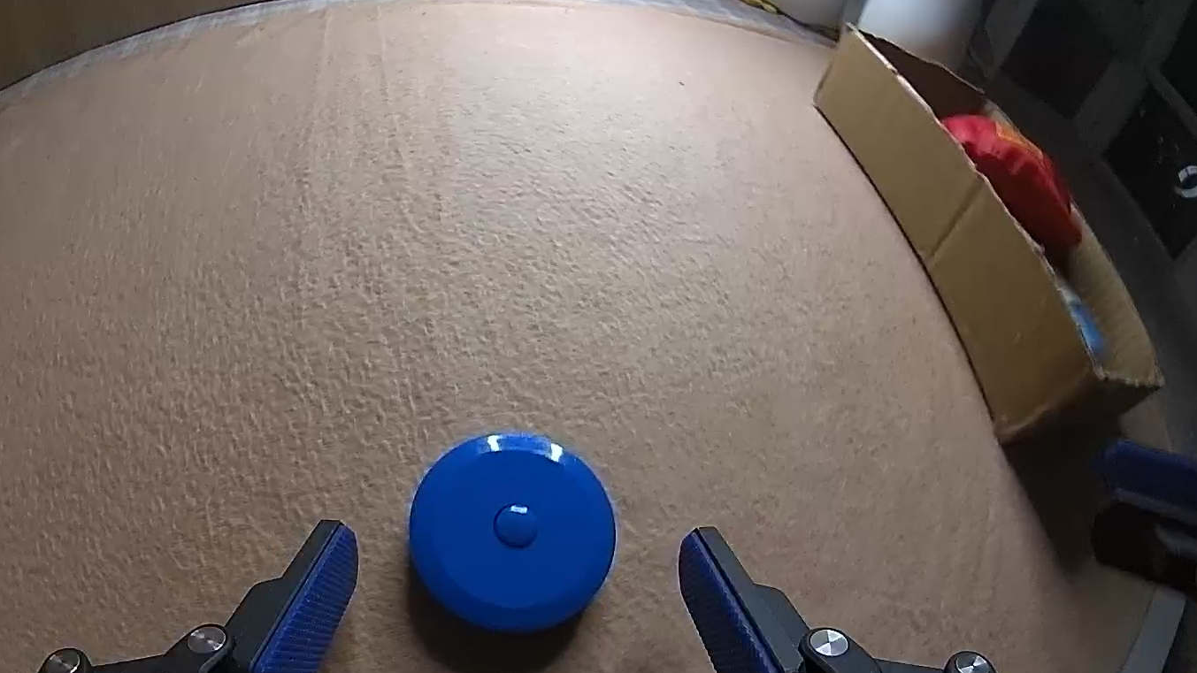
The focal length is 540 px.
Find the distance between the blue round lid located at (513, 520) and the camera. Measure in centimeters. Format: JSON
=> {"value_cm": 12.0}
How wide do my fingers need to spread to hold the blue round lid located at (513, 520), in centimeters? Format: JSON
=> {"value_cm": 4.8}
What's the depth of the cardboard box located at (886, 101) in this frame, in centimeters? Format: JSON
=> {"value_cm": 22.1}
